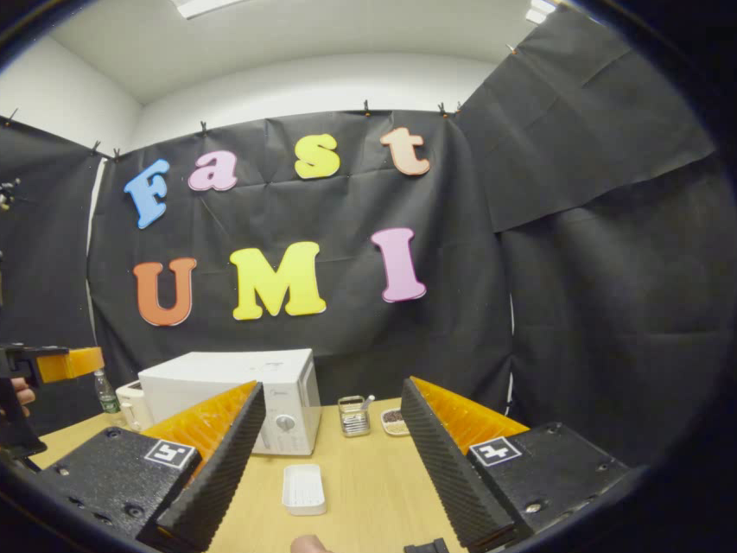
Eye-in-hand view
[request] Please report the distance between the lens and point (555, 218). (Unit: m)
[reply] About 0.735 m.
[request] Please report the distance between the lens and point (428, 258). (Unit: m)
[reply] About 1.023 m.
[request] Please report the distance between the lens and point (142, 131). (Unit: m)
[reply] About 1.219 m.
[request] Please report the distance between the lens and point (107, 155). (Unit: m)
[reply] About 0.811 m.
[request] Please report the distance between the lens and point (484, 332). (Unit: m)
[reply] About 0.978 m.
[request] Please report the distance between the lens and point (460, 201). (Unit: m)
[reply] About 1.059 m.
